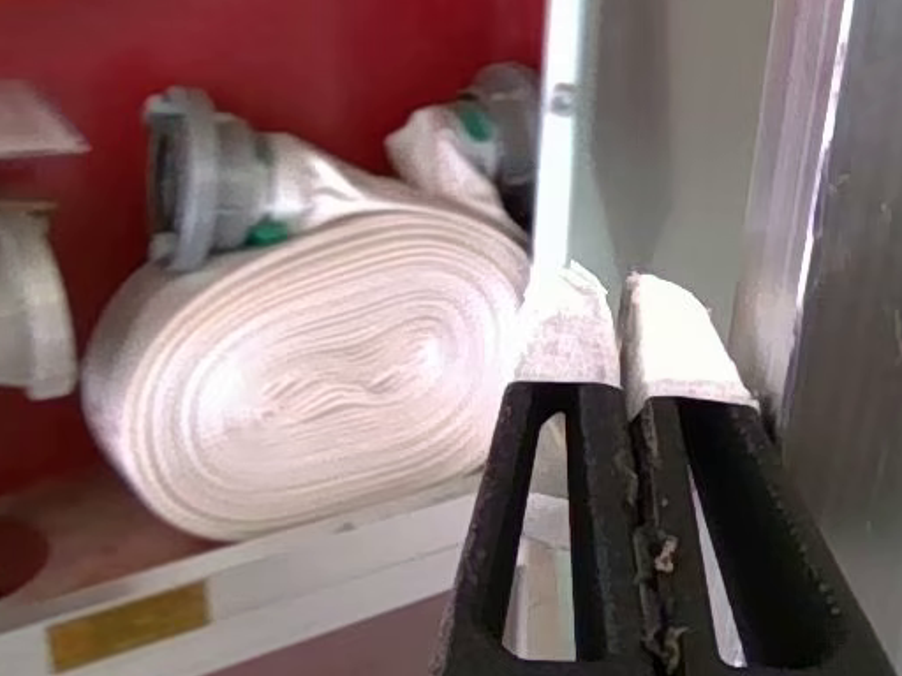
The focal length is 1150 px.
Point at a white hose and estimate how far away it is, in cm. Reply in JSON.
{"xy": [296, 367], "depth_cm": 72.0}
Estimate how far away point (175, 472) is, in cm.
68.7
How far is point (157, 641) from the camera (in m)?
0.683
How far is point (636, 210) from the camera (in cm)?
69.0
